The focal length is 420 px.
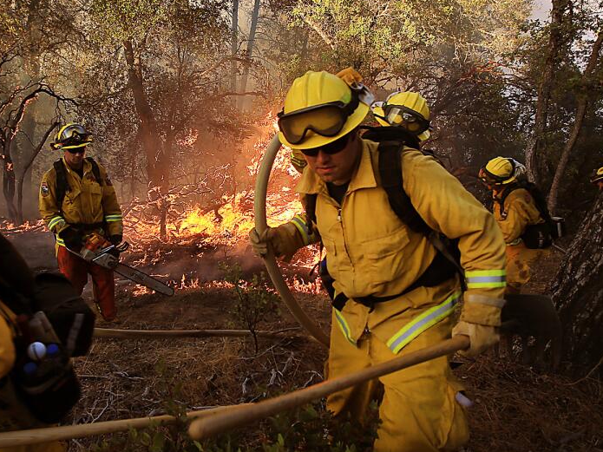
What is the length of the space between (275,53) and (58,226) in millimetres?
25245

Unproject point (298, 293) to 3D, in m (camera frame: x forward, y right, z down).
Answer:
(8.06, -0.14, 1.29)

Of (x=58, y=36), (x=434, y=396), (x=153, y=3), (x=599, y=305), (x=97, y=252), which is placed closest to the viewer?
(x=434, y=396)

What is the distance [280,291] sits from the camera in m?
3.27

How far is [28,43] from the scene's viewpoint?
10963 millimetres

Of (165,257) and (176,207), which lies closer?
(165,257)

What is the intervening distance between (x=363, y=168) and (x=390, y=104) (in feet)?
9.49

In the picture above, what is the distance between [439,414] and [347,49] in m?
12.0

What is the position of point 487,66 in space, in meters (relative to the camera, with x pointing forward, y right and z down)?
(14.92, 5.60, -5.00)

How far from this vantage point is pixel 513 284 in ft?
22.2

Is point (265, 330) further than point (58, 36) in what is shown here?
No

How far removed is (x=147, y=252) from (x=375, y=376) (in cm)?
1032

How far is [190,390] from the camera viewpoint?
12.0 feet

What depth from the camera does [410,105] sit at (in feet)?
17.1

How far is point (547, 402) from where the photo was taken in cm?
411

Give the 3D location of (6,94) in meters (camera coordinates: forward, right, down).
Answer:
(18.19, -14.33, -6.42)

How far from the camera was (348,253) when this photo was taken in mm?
2759

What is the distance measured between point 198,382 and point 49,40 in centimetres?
1246

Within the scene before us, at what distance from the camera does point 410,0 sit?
1298cm

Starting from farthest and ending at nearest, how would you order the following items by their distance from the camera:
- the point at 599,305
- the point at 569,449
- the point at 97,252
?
1. the point at 97,252
2. the point at 599,305
3. the point at 569,449

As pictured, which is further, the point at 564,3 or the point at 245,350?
the point at 564,3

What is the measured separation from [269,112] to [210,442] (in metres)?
13.9

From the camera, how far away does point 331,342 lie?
311 centimetres
